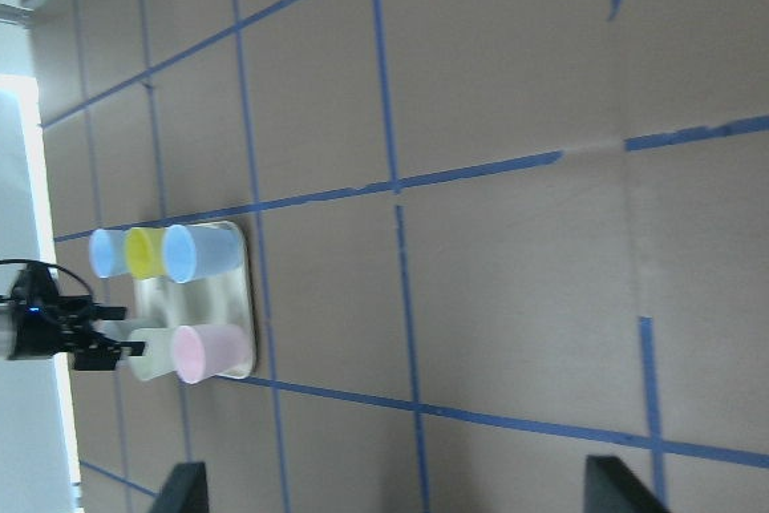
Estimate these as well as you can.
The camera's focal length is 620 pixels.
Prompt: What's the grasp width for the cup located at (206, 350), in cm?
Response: 6.7 centimeters.

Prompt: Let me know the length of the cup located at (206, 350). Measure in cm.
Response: 10.6 centimeters.

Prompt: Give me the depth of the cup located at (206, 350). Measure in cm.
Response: 79.5 centimeters.

